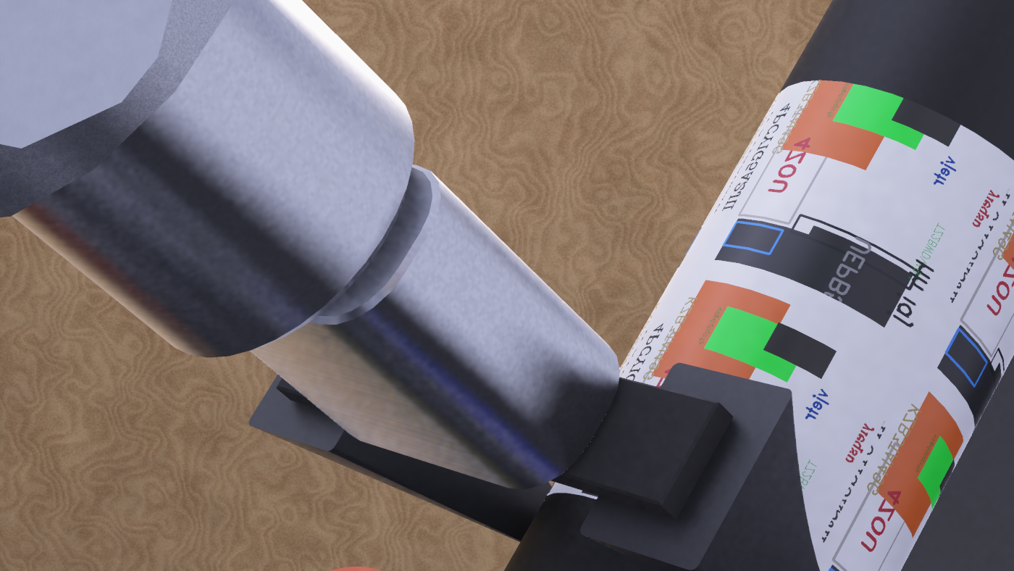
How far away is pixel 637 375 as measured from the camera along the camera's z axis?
0.528 meters

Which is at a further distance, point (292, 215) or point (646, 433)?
point (646, 433)

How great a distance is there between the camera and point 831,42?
552 millimetres

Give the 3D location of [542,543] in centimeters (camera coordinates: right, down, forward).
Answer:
(0.7, 5.5, 51.6)

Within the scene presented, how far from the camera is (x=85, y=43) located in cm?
36.0

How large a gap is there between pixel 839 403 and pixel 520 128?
0.676 metres

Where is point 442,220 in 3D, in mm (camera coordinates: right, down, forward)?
(-11, -11, 424)

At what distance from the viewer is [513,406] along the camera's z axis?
44.2 cm

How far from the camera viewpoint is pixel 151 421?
48.37 inches

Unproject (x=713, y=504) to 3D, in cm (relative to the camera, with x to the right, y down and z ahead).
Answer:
(3.7, 4.0, 43.7)

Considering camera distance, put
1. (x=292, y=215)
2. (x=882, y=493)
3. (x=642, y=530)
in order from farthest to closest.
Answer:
(x=882, y=493) > (x=642, y=530) > (x=292, y=215)

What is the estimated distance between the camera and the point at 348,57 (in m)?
0.425

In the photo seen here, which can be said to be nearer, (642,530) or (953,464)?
(642,530)

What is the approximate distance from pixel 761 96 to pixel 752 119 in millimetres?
13

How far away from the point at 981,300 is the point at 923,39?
2.35 inches

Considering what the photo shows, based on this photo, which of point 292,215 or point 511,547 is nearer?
point 292,215

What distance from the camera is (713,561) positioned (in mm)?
438

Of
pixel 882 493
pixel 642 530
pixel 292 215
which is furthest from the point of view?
pixel 882 493

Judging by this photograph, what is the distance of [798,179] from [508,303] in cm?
11.7

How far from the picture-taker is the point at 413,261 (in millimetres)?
420

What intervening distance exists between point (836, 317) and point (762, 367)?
1.9 centimetres

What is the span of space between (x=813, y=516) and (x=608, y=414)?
68mm

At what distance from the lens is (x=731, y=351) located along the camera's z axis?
0.515 meters
